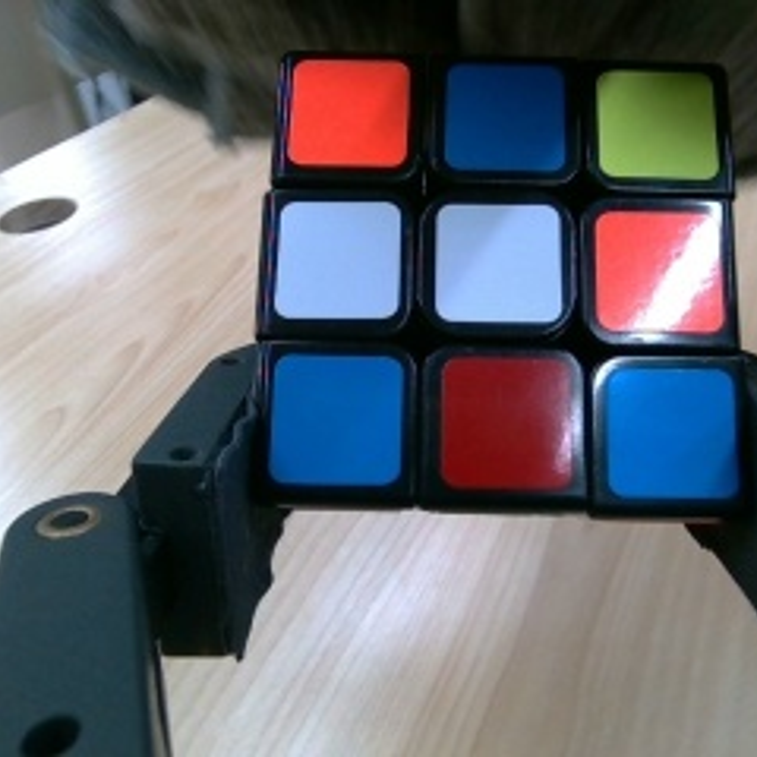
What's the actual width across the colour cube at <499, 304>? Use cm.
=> 6.1
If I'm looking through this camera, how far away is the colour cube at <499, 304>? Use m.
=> 0.087
